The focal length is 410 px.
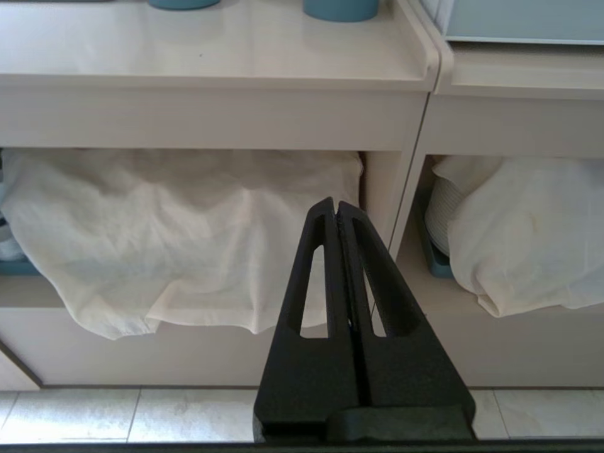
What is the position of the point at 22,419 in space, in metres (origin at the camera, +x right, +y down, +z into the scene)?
(-0.712, 0.494, 1.039)

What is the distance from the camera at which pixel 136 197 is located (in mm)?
766

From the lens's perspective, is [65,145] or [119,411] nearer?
[65,145]

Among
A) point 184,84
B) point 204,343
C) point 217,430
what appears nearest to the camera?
point 184,84

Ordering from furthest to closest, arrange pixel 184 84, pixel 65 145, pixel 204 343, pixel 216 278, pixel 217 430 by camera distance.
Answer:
1. pixel 217 430
2. pixel 204 343
3. pixel 216 278
4. pixel 65 145
5. pixel 184 84

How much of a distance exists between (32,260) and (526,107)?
88.0 cm

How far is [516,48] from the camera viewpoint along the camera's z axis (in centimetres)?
55.9

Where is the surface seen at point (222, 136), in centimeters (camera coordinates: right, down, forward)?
(-10.2, -11.8, 53.6)

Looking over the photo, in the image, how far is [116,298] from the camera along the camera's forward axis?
2.735ft

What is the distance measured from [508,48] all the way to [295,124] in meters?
0.312

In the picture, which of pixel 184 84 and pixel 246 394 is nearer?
pixel 184 84

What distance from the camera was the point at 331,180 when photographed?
804mm

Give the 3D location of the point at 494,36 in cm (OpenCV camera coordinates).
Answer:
(25.0, -24.6, 53.2)

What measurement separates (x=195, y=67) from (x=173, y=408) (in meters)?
0.897

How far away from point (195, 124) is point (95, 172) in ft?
1.310

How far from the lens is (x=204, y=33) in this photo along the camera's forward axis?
22.43 inches

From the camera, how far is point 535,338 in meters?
0.924

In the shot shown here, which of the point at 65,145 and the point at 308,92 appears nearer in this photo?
the point at 308,92

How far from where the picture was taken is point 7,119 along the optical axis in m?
0.515

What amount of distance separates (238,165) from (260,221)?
12.0 cm

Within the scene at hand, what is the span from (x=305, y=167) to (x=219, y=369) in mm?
557

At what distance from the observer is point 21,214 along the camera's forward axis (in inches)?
31.33

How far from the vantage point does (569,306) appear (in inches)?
33.48
